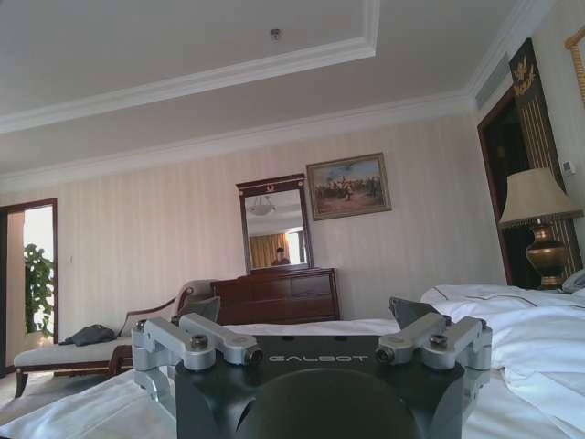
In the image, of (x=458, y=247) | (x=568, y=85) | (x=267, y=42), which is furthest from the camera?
(x=458, y=247)

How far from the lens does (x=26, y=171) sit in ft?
14.23

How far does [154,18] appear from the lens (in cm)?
231.3

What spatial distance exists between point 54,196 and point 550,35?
4.96m

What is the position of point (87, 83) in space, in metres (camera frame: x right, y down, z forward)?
(-1.659, -1.135, 2.925)

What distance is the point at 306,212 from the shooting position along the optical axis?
3.66 metres

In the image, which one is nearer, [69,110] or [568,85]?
[568,85]

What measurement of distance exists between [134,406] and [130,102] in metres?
2.99

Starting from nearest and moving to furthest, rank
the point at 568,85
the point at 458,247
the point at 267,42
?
1. the point at 568,85
2. the point at 267,42
3. the point at 458,247

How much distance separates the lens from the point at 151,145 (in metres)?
4.03

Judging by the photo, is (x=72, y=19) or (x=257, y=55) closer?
(x=72, y=19)

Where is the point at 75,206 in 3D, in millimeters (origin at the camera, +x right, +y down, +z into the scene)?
(-2525, -181, 4210)

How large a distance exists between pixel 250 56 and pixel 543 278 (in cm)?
254.9

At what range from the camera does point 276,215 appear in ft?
12.17

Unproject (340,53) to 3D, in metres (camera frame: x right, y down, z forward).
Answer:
(0.406, -1.322, 2.807)

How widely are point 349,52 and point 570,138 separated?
5.283 feet

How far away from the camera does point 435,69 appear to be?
308.3cm

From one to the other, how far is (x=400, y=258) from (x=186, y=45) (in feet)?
8.54

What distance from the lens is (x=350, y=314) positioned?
11.381 ft

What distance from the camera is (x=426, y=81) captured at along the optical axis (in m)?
3.28

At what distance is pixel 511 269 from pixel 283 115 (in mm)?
2558

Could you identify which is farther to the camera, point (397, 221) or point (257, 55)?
point (397, 221)

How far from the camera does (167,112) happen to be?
3.32 meters
